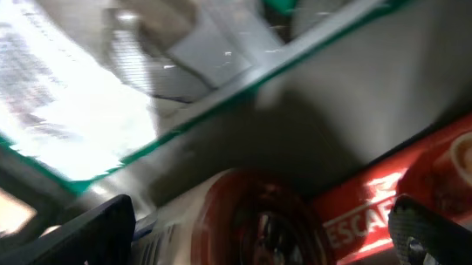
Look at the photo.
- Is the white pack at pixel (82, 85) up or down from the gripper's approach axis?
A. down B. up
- B
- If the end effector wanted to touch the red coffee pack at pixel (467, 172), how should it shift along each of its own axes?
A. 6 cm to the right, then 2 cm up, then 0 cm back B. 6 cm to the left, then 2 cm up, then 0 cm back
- A
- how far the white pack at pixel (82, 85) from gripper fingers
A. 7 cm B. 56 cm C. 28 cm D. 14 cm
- A
